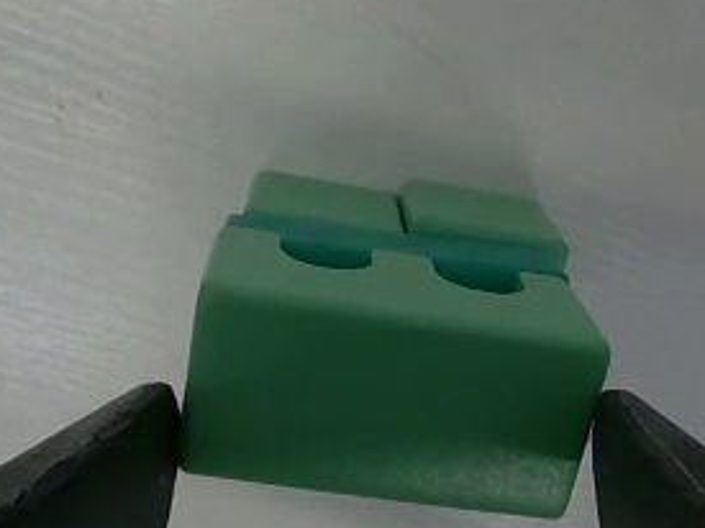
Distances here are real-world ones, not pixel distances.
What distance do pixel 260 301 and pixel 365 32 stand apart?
81mm

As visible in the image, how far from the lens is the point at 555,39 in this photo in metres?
0.201

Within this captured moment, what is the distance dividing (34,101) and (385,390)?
0.342 feet

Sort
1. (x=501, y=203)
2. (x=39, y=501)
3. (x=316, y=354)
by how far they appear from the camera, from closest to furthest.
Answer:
(x=39, y=501) < (x=316, y=354) < (x=501, y=203)

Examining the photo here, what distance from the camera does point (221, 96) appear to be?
0.204 meters

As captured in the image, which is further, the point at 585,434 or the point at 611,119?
the point at 611,119

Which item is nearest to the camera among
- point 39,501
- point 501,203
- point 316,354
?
point 39,501

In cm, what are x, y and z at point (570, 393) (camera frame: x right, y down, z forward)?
(3.1, 1.9, 14.2)

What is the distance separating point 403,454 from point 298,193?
0.069m

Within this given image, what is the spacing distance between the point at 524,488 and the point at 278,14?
105 mm

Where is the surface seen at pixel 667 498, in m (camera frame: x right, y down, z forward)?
(0.033, 0.024, 0.102)

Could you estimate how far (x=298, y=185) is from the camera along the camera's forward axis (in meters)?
0.201

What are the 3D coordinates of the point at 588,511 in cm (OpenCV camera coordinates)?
(5.7, 5.9, 23.7)

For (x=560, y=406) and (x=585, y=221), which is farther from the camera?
(x=585, y=221)

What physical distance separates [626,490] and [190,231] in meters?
0.118

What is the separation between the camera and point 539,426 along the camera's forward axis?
0.472ft

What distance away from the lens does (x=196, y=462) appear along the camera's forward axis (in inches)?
5.73

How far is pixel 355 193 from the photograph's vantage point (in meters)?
0.205

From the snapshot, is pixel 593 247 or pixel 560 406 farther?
pixel 593 247

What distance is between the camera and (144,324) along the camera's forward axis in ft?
0.719

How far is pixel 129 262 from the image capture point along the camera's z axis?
0.215 meters

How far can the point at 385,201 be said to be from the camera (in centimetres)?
20.3
